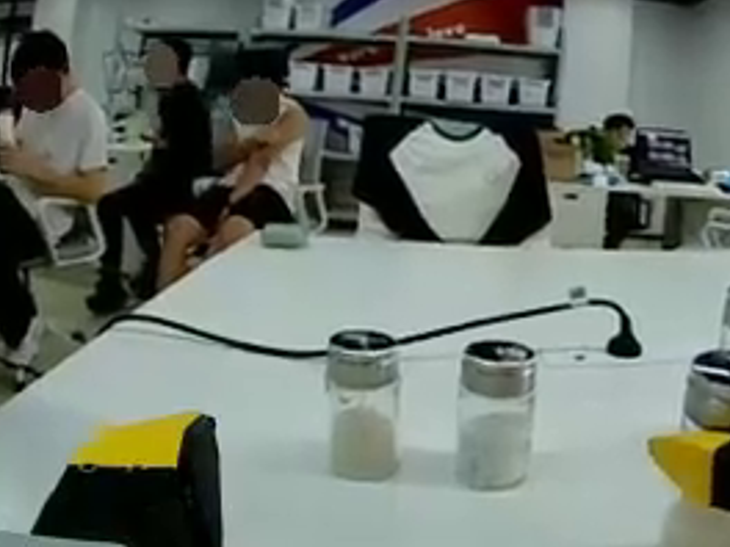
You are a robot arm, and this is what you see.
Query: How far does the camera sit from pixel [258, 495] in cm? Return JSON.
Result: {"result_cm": 33}
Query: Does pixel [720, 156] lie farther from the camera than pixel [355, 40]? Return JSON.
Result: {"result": false}
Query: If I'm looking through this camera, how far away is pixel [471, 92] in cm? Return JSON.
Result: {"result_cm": 475}
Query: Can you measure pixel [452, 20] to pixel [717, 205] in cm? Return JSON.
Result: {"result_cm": 307}
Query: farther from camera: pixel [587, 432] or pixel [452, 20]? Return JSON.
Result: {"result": "pixel [452, 20]"}
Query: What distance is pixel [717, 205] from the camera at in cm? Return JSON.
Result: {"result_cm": 284}
